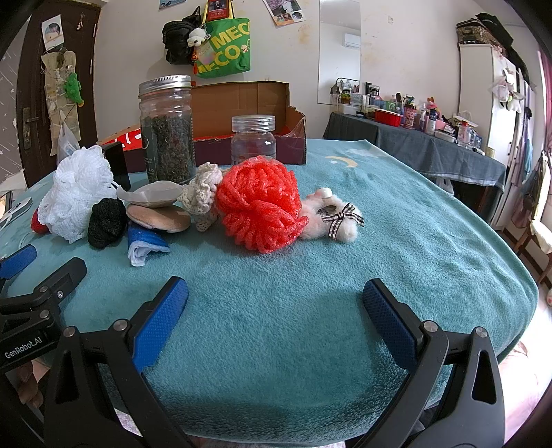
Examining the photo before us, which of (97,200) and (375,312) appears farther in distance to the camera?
(97,200)

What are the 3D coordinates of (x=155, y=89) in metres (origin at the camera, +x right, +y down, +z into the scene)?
(-0.110, -0.121, 0.147)

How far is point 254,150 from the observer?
0.184m

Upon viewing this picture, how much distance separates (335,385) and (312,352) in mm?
19

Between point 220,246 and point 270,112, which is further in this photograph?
point 270,112

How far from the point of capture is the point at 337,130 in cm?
113.3

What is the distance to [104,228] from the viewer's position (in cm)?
12.7

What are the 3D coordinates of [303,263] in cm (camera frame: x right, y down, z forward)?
(1.9, 2.7, 13.1)

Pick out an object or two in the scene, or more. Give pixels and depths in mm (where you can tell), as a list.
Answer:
- small clear jar [254, 138]
- checked bow [331, 217]: 151 mm
- open cardboard box [248, 110]: 482 mm
- orange-red pouf [259, 203]: 121 mm

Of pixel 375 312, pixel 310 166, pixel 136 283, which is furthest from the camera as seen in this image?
pixel 310 166

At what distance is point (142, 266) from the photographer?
0.398 ft

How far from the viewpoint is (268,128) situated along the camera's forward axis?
0.587ft

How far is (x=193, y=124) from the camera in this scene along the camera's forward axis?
0.490 metres

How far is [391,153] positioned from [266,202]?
833 mm

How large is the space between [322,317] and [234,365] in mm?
49

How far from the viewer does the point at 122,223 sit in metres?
0.142

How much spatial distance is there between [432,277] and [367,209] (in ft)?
0.314

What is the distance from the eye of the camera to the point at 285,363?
76 millimetres
